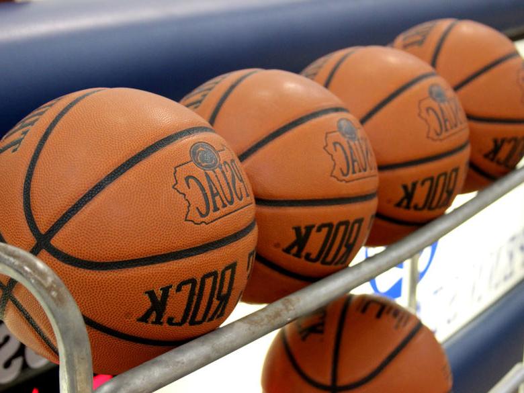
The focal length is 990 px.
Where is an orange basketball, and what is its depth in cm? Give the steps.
Position in the image: (294, 174)
Edge pixels: (260, 69), (326, 275)
Apparent span = √((326 − 260)² + (275 − 69)²) = 216 px
Physical span ≈ 22.3 cm
Distance from the camera = focal length × physical span ÷ apparent span = 990 × 22.3 ÷ 216 = 102.2 cm
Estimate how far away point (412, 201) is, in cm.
115.1
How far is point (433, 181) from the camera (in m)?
1.157
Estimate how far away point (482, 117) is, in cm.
130.9
